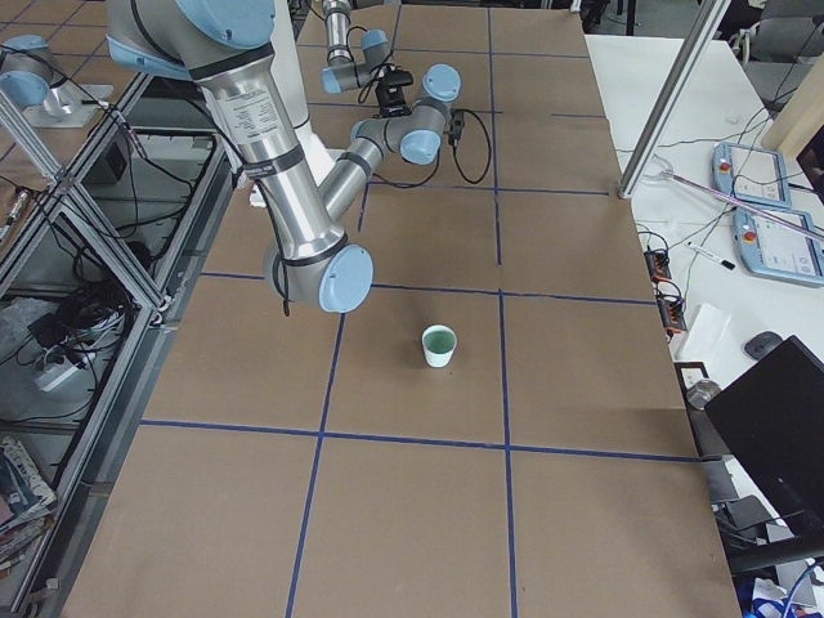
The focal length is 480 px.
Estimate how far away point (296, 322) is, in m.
1.183
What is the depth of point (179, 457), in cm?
99.7
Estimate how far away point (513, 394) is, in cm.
107.6
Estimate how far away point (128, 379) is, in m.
1.960
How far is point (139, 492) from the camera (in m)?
0.956
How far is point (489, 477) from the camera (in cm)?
97.2
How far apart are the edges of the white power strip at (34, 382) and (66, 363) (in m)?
0.133
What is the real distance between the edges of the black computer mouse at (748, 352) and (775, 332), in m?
0.112
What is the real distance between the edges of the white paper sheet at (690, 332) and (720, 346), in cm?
8.4
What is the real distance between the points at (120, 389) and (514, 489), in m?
1.679
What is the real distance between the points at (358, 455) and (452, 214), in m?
0.743
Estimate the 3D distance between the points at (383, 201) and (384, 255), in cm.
21.4
